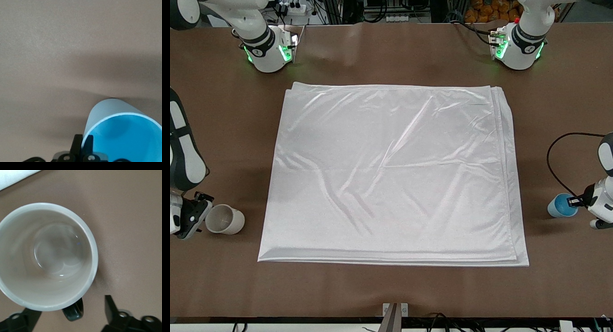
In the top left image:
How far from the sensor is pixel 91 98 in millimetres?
212

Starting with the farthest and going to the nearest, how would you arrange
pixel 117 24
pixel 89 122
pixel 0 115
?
pixel 0 115 → pixel 117 24 → pixel 89 122

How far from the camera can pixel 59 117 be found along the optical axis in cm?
22.0

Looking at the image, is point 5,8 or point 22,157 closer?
point 5,8

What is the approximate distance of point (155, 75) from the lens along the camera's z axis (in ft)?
0.658

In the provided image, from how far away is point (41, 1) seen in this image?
201 mm

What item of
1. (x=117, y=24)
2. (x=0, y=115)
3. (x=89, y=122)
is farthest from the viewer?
(x=0, y=115)

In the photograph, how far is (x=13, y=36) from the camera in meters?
0.210

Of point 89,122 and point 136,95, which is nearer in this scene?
point 89,122

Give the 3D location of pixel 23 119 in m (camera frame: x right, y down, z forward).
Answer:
(-0.073, 0.049, 0.225)

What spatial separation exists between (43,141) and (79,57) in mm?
118

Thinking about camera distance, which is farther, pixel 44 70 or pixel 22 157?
pixel 22 157

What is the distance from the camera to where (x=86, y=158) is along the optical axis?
4.62 inches

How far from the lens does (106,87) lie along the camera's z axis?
20.8 cm

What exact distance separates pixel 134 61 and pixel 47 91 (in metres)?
0.111

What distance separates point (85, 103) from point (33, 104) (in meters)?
0.065

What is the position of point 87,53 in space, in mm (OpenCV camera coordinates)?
(8, -32, 205)

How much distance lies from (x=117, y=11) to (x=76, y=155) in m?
0.157

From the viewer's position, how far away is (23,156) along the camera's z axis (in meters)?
0.233

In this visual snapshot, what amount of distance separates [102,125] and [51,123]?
0.210 feet

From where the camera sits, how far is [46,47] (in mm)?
208

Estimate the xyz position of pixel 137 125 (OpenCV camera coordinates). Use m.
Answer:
(0.066, 0.052, 0.197)

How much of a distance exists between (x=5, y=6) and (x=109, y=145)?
0.665 feet
